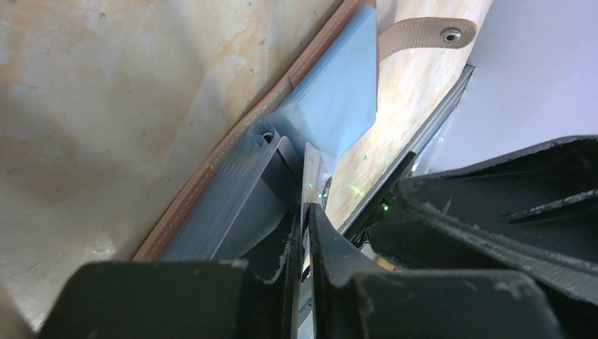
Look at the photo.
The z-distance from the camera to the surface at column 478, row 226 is 10.1 centimetres.
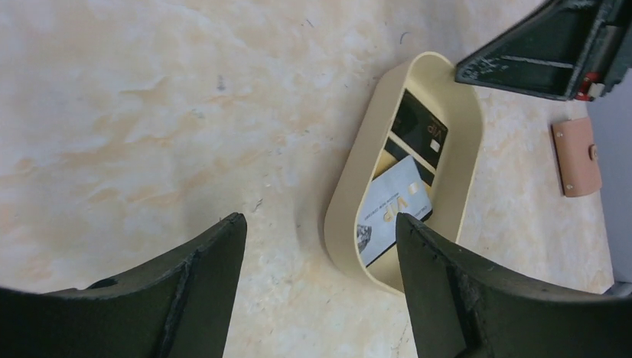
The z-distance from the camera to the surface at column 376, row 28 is 29.3 centimetres.
